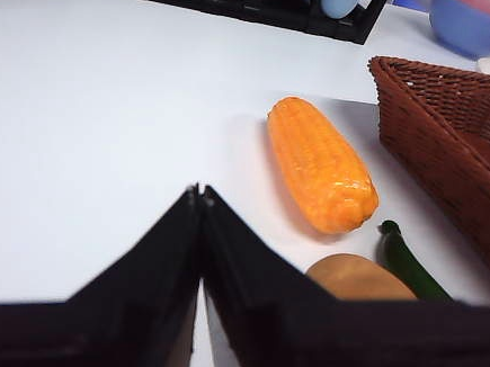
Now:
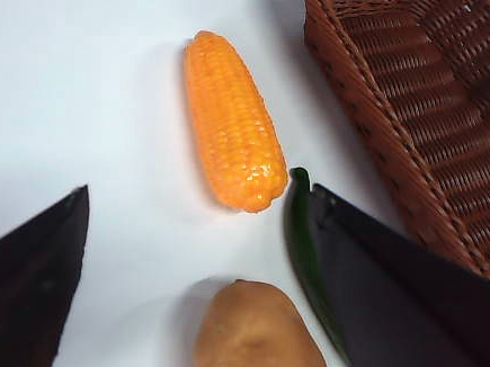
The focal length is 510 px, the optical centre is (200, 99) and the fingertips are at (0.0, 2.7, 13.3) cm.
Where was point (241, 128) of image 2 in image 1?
[327, 145]
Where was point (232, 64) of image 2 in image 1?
[314, 109]
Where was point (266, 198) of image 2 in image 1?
[357, 206]
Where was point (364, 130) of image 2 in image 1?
[454, 202]
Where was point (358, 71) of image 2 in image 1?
[440, 126]
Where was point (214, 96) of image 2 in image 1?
[298, 128]
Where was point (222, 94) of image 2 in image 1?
[306, 125]
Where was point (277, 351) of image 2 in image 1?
[388, 284]
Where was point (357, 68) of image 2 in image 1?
[438, 124]
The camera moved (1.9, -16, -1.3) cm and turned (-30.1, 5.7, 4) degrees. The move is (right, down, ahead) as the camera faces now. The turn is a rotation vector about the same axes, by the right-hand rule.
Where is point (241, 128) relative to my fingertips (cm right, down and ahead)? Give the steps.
Match in image 1: (327, 145)
Lens distortion: small
With the camera's turn undone = (327, 145) rotated by (30.1, -5.7, -4) degrees = (276, -145)
Parallax in y = -145 - 128 = -273 px
Pixels from centre = -145 - 99 = -244 px
Depth = (focal length * move down - pixels from centre * move ahead) / parallax = (510 * (-16) - (-244) * (-1.3)) / (-273) = (-8160 - 317.2) / (-273) = -8477.2 / (-273) = 31.1 cm
Right of the camera = (x - centre x) * depth / focal length = (241 - 200) * 31.1 / 510 = 2.5 cm
Down from the camera = (y - centre y) * depth / focal length = (128 - 99) * 31.1 / 510 = 1.8 cm
Offset = (right, down, depth) - fingertips = (2.5, 1.8, 31.1) - (0.0, 2.7, 13.3) = (2.5, -0.9, 17.8) cm
Would the fingertips close on that exact spot? no
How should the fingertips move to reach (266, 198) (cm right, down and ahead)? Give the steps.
Match in image 1: (357, 206)
Lens distortion: small
With the camera's turn undone = (357, 206) rotated by (30.1, -5.7, -4) degrees = (304, -78)
Parallax in y = -78 - 198 = -276 px
Pixels from centre = -78 - 99 = -177 px
Depth = (focal length * move down - pixels from centre * move ahead) / parallax = (510 * (-16) - (-177) * (-1.3)) / (-276) = (-8160 - 230.1) / (-276) = -8390.1 / (-276) = 30.4 cm
Right of the camera = (x - centre x) * depth / focal length = (266 - 200) * 30.4 / 510 = 3.9 cm
Down from the camera = (y - centre y) * depth / focal length = (198 - 99) * 30.4 / 510 = 5.9 cm
Offset = (right, down, depth) - fingertips = (3.9, 5.9, 30.4) - (0.0, 2.7, 13.3) = (3.9, 3.2, 17.1) cm
Would the fingertips close on that exact spot? no
